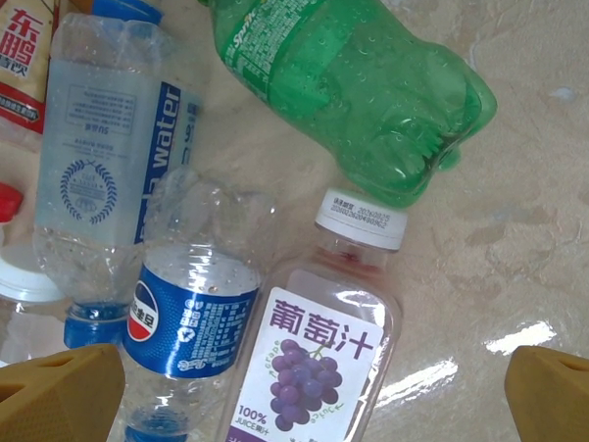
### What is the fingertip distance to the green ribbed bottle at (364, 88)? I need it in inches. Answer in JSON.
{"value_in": 3.6}

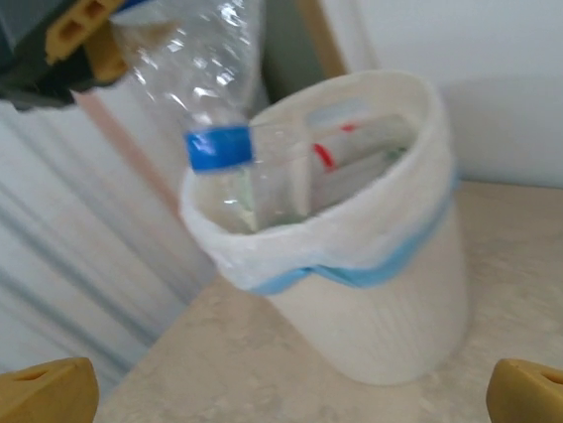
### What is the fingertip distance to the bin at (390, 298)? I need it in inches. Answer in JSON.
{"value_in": 11.0}

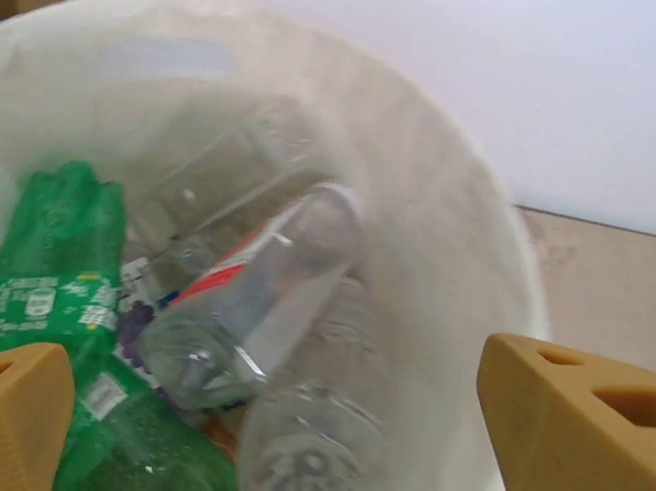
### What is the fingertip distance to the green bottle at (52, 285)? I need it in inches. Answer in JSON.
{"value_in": 7.1}

